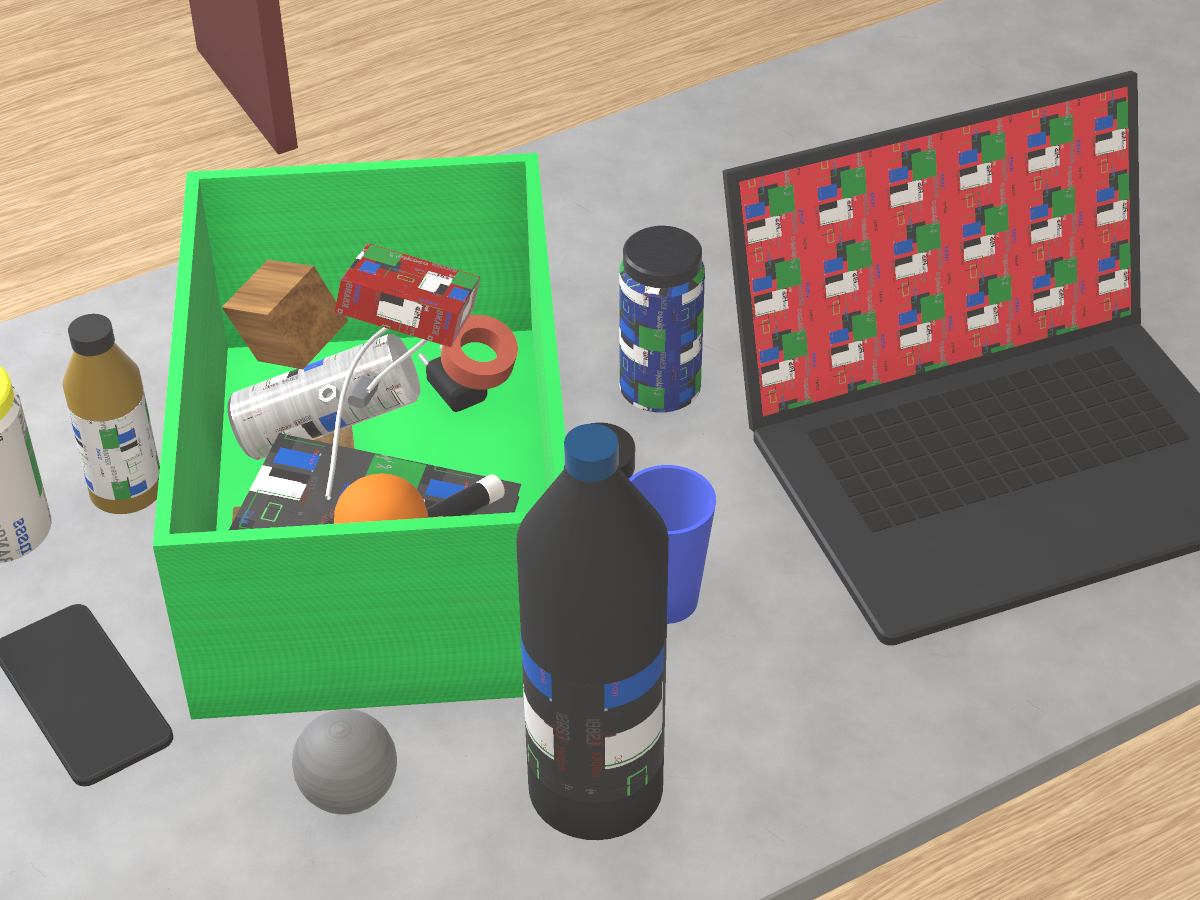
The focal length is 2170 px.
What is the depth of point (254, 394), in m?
1.58
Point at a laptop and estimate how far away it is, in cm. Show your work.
Location: (965, 357)
Opposite edges: (912, 124), (1029, 602)
Apparent size = √((1029 − 912)² + (602 − 124)²) = 492 px
True size ≈ 35.7 cm
Distance from the camera = focal length × true size ÷ apparent size = 2170 × 35.7 ÷ 492 = 157.5 cm
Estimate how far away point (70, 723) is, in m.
1.44
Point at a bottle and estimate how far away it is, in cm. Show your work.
Location: (110, 419)
Opposite edges: (71, 422), (146, 404)
Apparent size = √((146 − 71)² + (422 − 404)²) = 77 px
True size ≈ 5.4 cm
Distance from the camera = focal length × true size ÷ apparent size = 2170 × 5.4 ÷ 77 = 152.2 cm
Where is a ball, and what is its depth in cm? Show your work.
Location: (344, 761)
Opposite edges: (292, 761), (396, 761)
Apparent size = 396 − 292 = 104 px
True size ≈ 6.5 cm
Distance from the camera = focal length × true size ÷ apparent size = 2170 × 6.5 ÷ 104 = 135.6 cm
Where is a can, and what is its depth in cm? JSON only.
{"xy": [303, 405], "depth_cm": 156.9}
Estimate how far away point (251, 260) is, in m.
1.66
